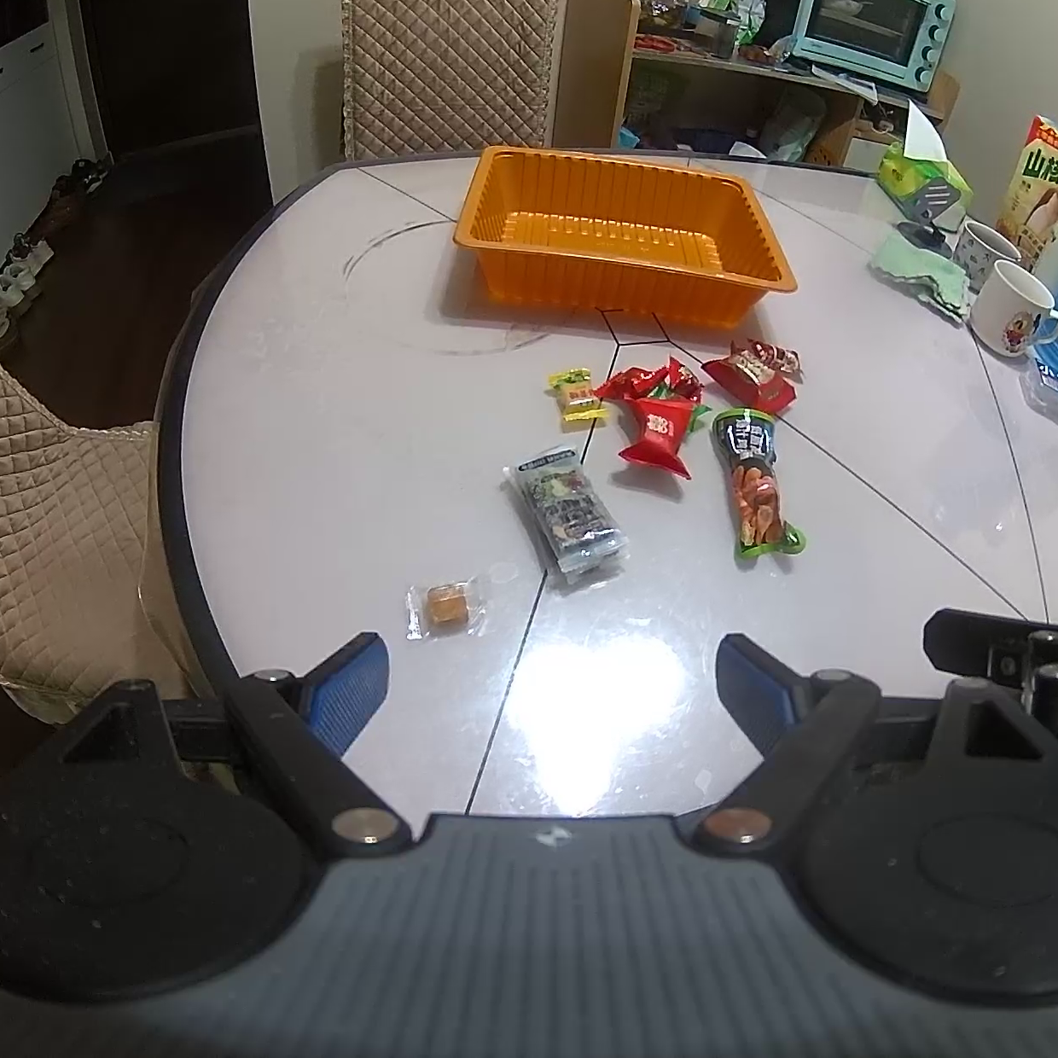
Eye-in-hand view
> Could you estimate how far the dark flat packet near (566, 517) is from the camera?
366 mm
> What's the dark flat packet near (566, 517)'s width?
41 mm
